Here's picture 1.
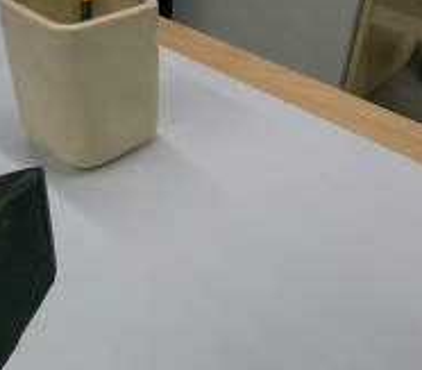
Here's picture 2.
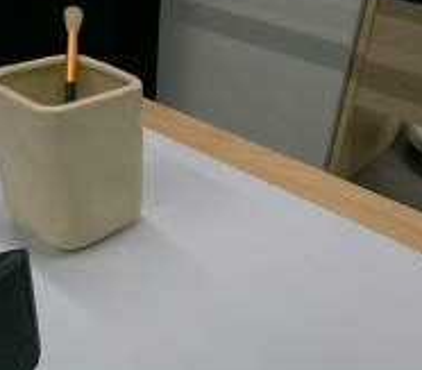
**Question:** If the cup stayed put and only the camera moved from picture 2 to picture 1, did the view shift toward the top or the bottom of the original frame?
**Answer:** the bottom

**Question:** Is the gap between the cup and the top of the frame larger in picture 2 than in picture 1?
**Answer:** yes

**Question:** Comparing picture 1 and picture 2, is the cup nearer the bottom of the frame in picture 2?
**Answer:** yes

